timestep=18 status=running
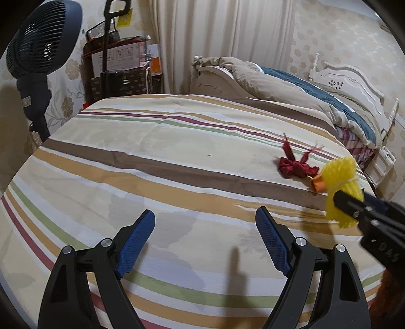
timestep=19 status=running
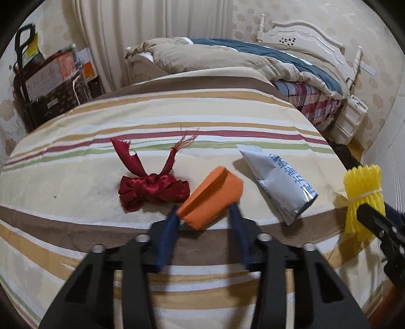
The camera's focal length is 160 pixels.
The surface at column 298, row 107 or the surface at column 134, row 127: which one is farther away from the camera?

Of the pair the surface at column 298, row 107 and the surface at column 134, row 127, the one farther out is the surface at column 298, row 107.

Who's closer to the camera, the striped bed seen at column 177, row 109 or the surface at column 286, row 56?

Of the striped bed seen at column 177, row 109 and the surface at column 286, row 56, the shallower in depth is the striped bed seen at column 177, row 109.

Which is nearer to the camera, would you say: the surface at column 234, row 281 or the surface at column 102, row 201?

Between the surface at column 234, row 281 and the surface at column 102, row 201, the one more in the foreground is the surface at column 234, row 281.

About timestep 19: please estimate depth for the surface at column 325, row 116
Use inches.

Along the camera's viewing axis, the surface at column 325, row 116 is 37.3 inches out.

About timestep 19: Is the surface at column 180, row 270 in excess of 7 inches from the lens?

No

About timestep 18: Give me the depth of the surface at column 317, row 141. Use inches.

The surface at column 317, row 141 lies at roughly 11.7 inches from the camera.

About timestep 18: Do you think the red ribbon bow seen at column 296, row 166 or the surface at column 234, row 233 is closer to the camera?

Comparing the red ribbon bow seen at column 296, row 166 and the surface at column 234, row 233, the smaller distance from the camera belongs to the surface at column 234, row 233.

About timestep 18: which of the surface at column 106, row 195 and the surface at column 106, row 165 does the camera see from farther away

Comparing how far the surface at column 106, row 195 and the surface at column 106, row 165 are from the camera, the farther is the surface at column 106, row 165.

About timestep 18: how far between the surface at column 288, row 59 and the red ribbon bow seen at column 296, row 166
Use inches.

The distance separating the surface at column 288, row 59 and the red ribbon bow seen at column 296, row 166 is roughly 106.4 inches.

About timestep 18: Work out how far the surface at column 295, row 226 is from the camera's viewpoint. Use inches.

The surface at column 295, row 226 sits 5.8 inches from the camera.

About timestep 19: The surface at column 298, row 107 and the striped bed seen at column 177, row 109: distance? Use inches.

Going straight from the surface at column 298, row 107 to the striped bed seen at column 177, row 109 covers 24.0 inches.

